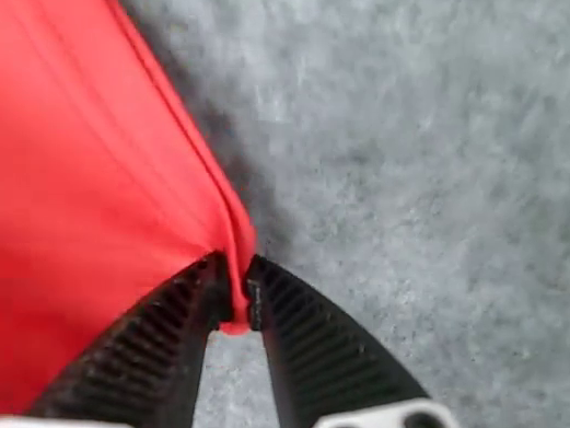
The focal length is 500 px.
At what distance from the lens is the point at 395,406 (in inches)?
3.10

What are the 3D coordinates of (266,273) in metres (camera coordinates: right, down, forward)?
(-0.004, 0.013, 0.113)

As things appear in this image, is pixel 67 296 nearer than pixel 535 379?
Yes

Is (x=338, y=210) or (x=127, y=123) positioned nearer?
(x=127, y=123)

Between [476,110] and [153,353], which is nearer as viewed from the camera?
[153,353]

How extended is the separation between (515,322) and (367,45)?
87 millimetres

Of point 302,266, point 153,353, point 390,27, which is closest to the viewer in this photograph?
point 153,353

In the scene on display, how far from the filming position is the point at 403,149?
0.395 feet

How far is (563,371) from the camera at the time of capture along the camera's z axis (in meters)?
0.149

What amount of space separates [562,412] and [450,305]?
5.5 centimetres

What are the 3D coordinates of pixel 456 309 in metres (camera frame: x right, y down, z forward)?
(0.047, 0.026, 0.139)

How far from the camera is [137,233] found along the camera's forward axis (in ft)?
0.377

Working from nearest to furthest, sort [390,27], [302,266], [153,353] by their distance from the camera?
[153,353]
[390,27]
[302,266]

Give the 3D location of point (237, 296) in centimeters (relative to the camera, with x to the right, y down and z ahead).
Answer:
(-1.1, 1.9, 11.8)

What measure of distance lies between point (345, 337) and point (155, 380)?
0.035 metres

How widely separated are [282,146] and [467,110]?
0.144ft

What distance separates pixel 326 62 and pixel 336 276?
0.055 metres

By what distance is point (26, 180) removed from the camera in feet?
0.355

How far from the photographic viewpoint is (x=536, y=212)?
5.08 inches

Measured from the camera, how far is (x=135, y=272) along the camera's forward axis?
11.9cm

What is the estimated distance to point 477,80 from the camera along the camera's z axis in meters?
0.115

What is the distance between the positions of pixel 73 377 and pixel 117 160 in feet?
0.150

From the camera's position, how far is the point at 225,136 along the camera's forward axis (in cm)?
11.7
